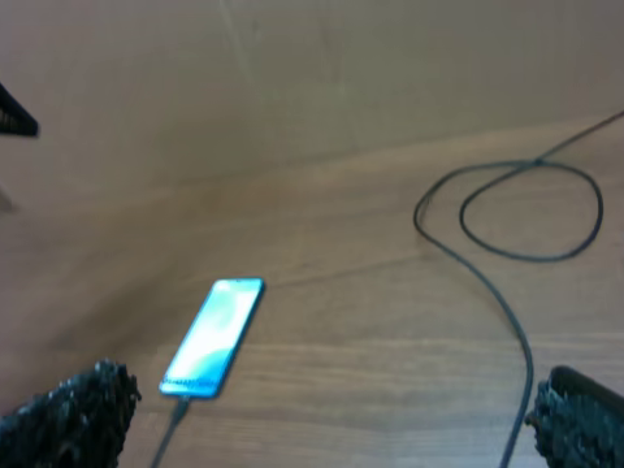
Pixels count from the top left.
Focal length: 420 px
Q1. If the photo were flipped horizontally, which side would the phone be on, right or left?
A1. right

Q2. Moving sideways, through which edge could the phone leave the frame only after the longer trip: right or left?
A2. right

